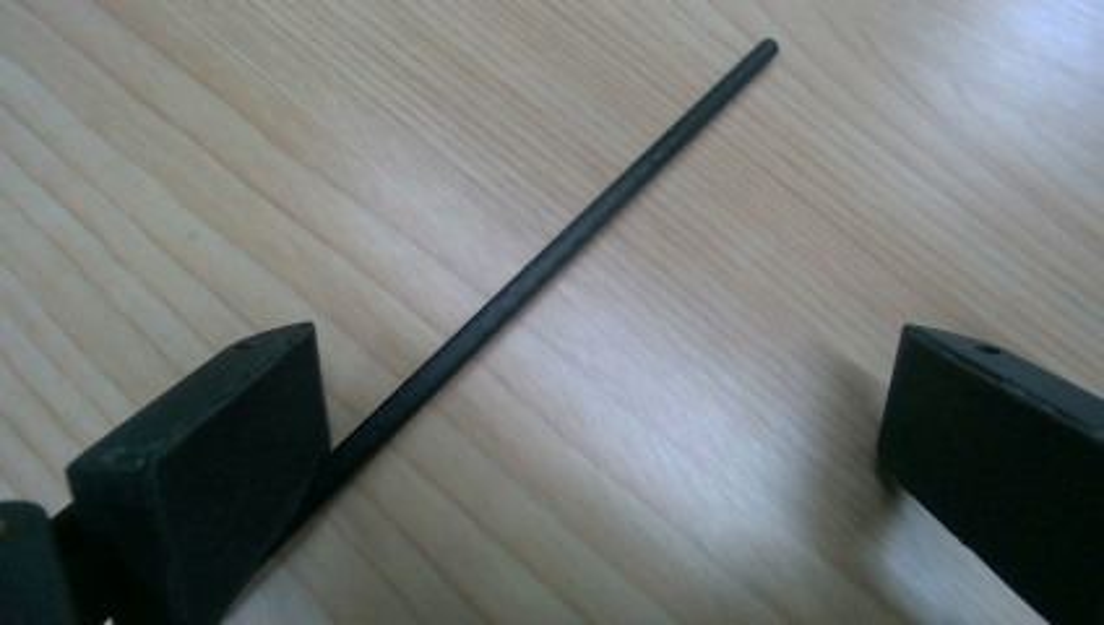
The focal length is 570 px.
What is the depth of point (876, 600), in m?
0.086
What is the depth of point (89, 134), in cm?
11.8
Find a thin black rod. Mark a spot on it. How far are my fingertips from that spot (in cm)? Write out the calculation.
Where the fingertips would meet: at (596, 345), depth ≈ 11.2 cm
Thin black rod: at (399, 407), depth ≈ 9.6 cm
Ahead = object depth - fingertip depth = 9.6 - 11.2 = -1.6 cm
Right of the fingertips ≈ -3.4 cm
Down from the fingertips ≈ 1.0 cm
Straight-line distance = √(ahead² + right² + down²) = √((-1.6)² + (-3.4)² + 1.0²) = 3.9 cm
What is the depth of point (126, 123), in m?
0.119
